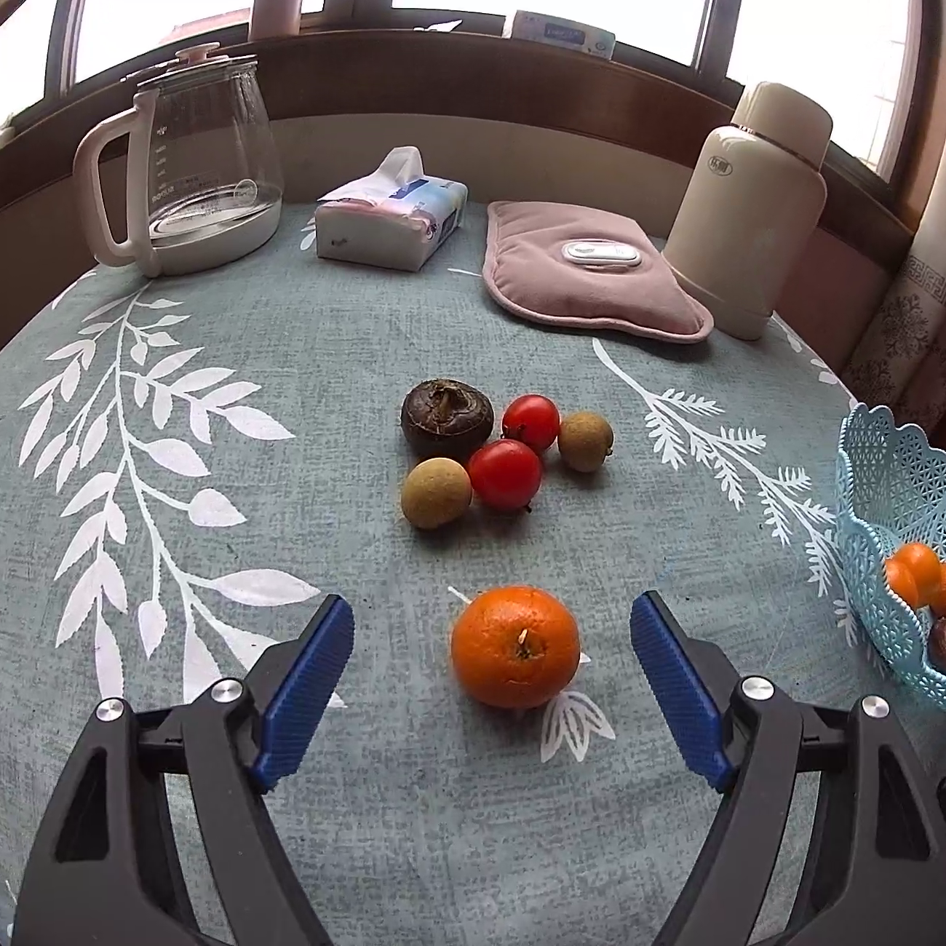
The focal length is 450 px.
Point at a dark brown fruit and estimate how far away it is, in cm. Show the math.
Pixel: (445, 418)
Edges: (400, 414), (492, 424)
Size in the image = √((492 - 400)² + (424 - 414)²) = 93 px
Actual size ≈ 4.0 cm
Depth = focal length × actual size / size in the image = 450 × 4.0 / 93 = 19.4 cm
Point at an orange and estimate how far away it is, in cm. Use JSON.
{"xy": [514, 642], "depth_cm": 12.0}
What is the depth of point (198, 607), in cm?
13.4
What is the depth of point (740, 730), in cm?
6.3
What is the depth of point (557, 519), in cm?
18.9
